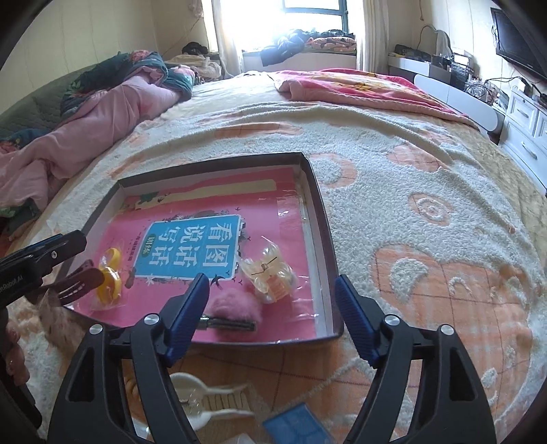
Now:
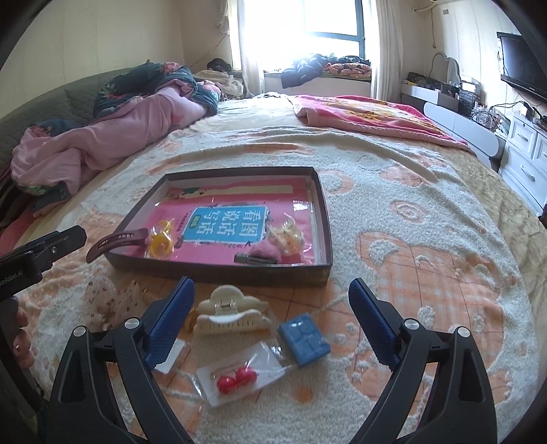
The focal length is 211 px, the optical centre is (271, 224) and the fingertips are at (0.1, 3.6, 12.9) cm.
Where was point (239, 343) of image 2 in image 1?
[214, 434]
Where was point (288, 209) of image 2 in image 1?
[270, 219]
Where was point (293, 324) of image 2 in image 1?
[284, 424]
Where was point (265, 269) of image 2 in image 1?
[236, 347]
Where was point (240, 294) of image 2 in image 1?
[201, 386]
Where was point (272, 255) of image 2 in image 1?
[245, 317]
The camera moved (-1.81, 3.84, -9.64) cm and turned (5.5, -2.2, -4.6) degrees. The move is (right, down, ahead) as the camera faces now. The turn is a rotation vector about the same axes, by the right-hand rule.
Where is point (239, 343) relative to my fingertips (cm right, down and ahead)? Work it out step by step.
In image 1: (214, 434)
Lens distortion: too large to triangulate
Estimated depth ≈ 17.1 cm
Right of the camera ≈ -3.0 cm
Down from the camera ≈ 11.1 cm
Offset = (right, down, depth) − fingertips = (-3.0, 11.1, 17.1) − (0.1, 3.6, 12.9) = (-3.1, 7.5, 4.2) cm
Is that point where the fingertips would close? no
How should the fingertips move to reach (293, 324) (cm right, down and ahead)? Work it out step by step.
In image 1: (284, 424)
Lens distortion: too large to triangulate
Estimated depth ≈ 16.4 cm
Right of the camera ≈ 1.9 cm
Down from the camera ≈ 8.6 cm
Offset = (right, down, depth) − fingertips = (1.9, 8.6, 16.4) − (0.1, 3.6, 12.9) = (1.8, 5.0, 3.5) cm
Is that point where the fingertips would close? no
